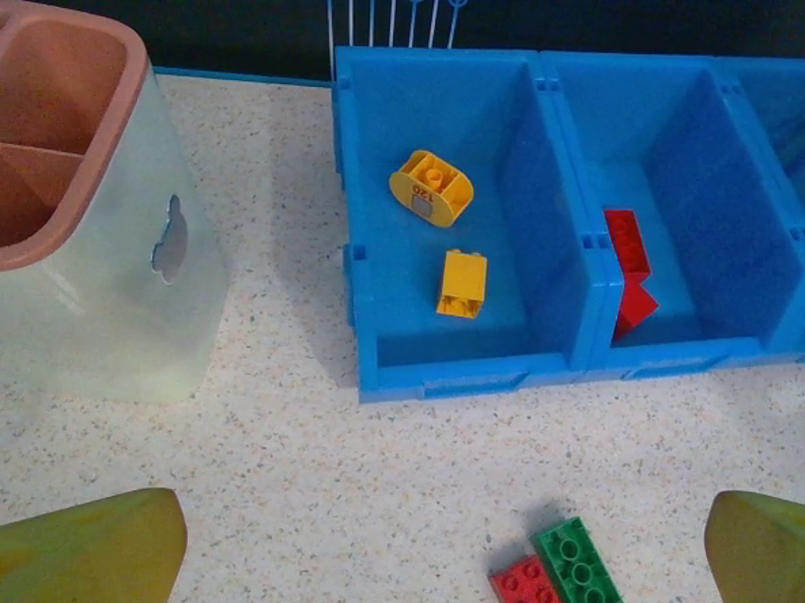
Were the green brick located at (582, 575) dragged directly toward the gripper, would it drift left or right in this view?
left
If the robot shifts sideways to the camera's right, does it go away from or toward the salmon-orange divided holder located at (82, 231)?
away from
Turning the photo 90 degrees so its left edge becomes the bottom, would the green brick located at (582, 575) be above or below the gripper?
above
For a person standing where the camera is and facing the same way, which hand, right or left, is farther from the salmon-orange divided holder located at (82, 231)?
right
